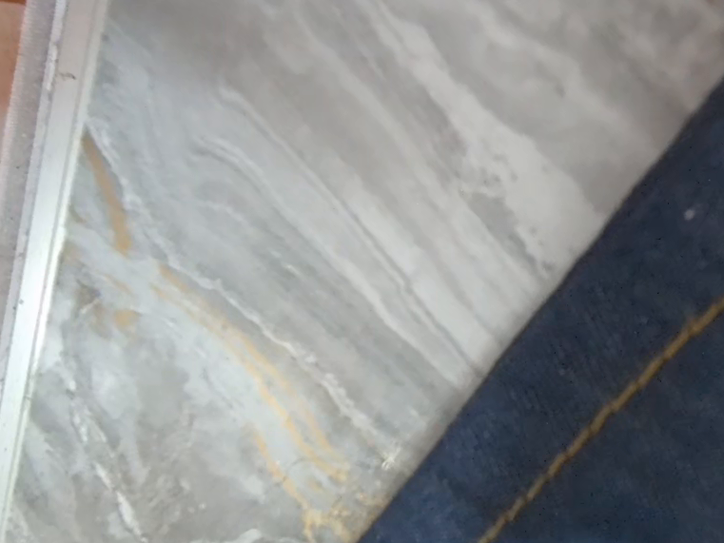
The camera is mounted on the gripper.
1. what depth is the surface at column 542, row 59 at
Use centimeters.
Approx. 7.5 centimetres
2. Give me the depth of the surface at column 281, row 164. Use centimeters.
Approx. 9.7 centimetres
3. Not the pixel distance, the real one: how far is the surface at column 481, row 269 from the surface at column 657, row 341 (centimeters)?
Approx. 2.5 centimetres
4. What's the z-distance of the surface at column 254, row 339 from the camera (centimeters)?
Approx. 10.7 centimetres
